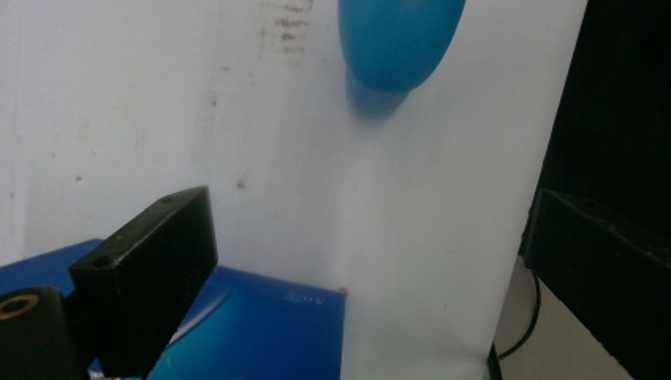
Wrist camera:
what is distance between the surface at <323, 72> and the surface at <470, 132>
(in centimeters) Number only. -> 13.7
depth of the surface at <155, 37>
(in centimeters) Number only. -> 29.9
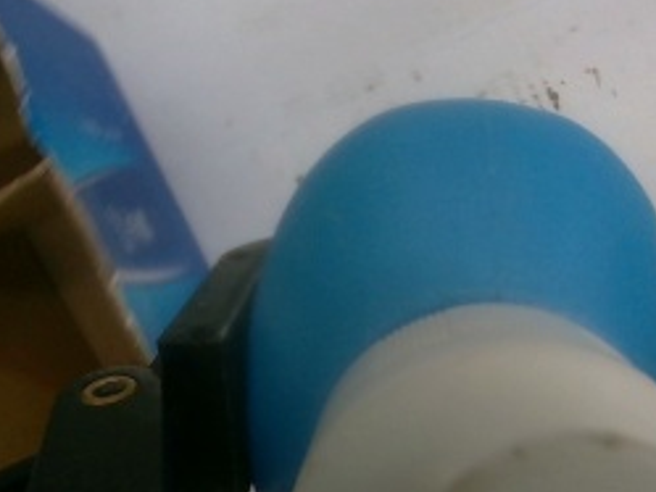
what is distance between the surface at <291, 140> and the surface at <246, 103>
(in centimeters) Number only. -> 3.6
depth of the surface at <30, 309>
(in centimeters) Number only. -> 34.4
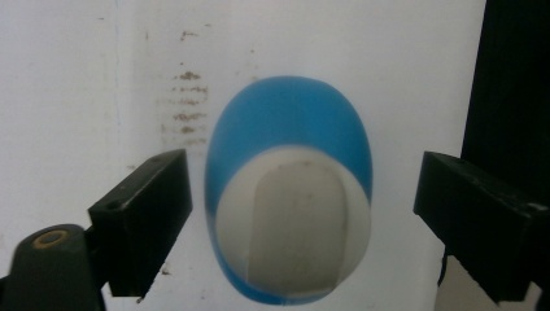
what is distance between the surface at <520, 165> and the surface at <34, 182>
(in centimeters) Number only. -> 50.9
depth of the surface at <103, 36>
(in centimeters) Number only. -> 23.2
